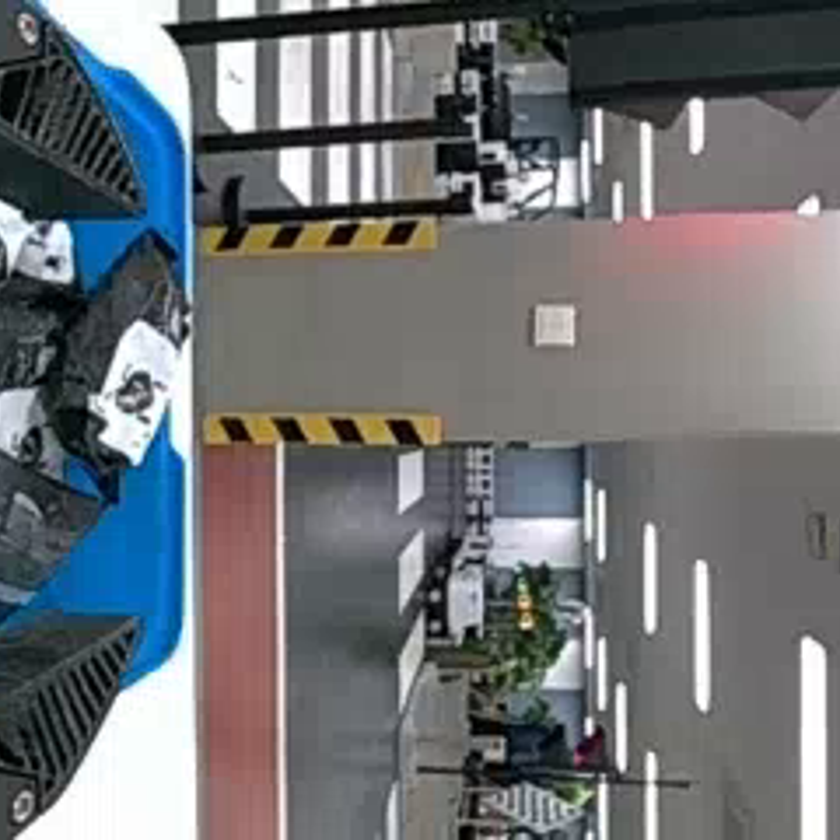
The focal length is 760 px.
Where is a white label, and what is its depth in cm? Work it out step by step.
Location: (127, 407)
Endpoints: (109, 446), (163, 337)
Apparent size = √((163 − 109)² + (446 − 337)²) = 122 px
True size ≈ 6.6 cm
Distance from the camera = focal length × true size / apparent size = 760 × 6.6 / 122 = 41.1 cm
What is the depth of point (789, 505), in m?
4.577
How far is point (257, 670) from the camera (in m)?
3.180
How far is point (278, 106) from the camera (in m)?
3.509
